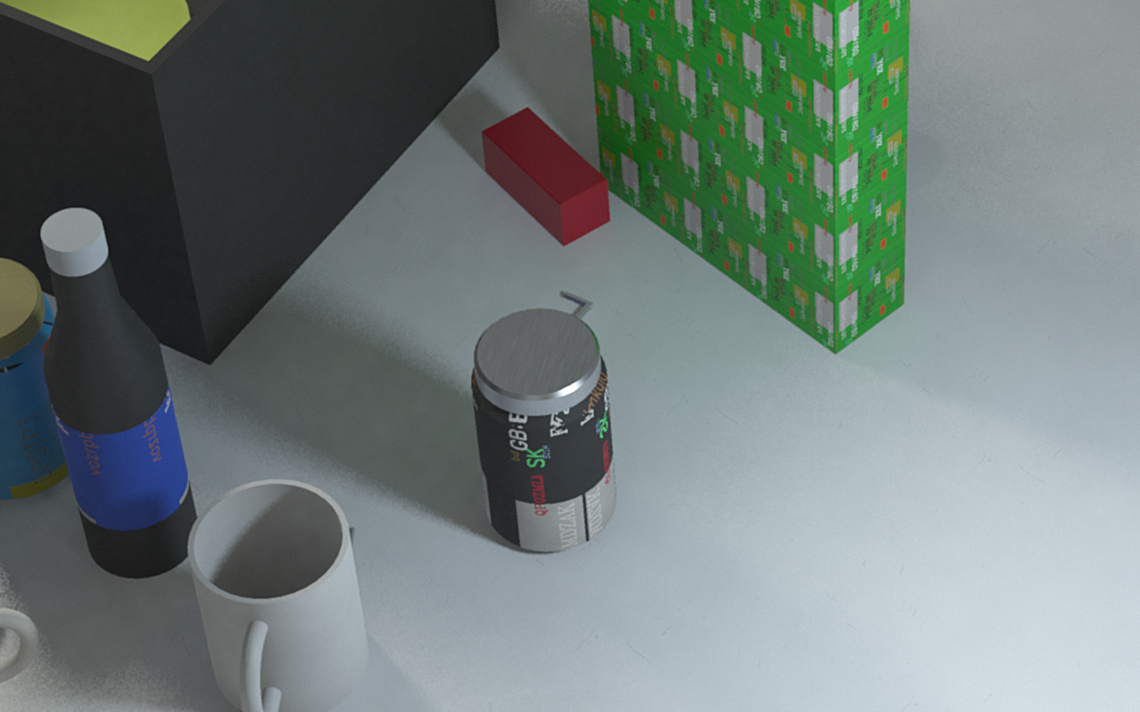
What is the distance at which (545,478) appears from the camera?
1731 millimetres

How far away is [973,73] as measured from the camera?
2.01 meters

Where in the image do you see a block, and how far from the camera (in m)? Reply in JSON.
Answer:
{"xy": [546, 176], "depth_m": 1.926}

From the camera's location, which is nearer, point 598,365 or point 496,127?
point 598,365

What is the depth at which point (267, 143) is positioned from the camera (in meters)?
1.85

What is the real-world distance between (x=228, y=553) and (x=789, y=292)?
14.01 inches

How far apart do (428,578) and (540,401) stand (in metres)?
0.14

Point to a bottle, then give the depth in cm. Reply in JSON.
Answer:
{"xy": [113, 409], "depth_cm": 169.0}

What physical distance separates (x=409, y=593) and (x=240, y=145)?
0.26m

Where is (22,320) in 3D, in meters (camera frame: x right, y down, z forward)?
(-0.283, -0.018, 1.748)

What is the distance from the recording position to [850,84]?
1727 millimetres

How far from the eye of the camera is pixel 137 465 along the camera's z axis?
1.72m

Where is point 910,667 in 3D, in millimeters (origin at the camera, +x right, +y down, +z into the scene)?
(173, 158, 1716)

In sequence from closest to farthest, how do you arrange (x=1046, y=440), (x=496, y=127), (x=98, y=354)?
(x=98, y=354) < (x=1046, y=440) < (x=496, y=127)

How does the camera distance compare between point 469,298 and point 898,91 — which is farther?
point 469,298

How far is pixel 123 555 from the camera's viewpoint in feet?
5.82

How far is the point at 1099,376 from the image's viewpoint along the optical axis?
184.4 cm

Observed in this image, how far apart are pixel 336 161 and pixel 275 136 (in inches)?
2.99

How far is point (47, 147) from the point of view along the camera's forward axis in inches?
71.99
